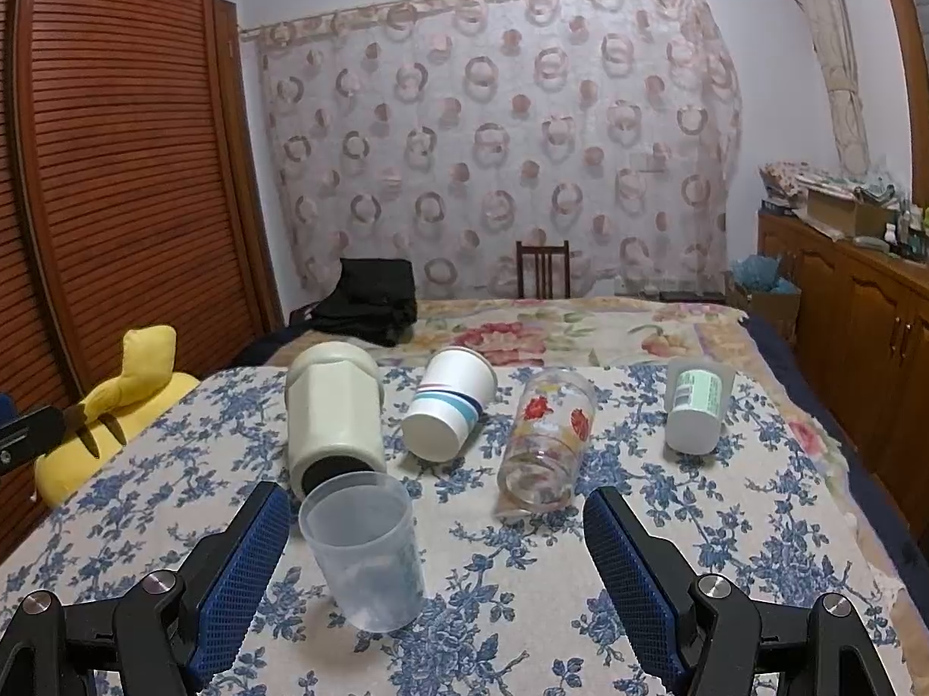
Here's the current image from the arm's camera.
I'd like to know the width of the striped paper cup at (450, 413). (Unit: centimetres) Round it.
~6 cm.
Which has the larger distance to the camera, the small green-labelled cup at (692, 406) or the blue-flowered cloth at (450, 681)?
The small green-labelled cup.
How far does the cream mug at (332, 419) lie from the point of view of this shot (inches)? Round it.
~13 in.
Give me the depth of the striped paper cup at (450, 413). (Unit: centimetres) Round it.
~36 cm.
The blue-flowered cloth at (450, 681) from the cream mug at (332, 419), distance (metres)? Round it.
~0.19 m.
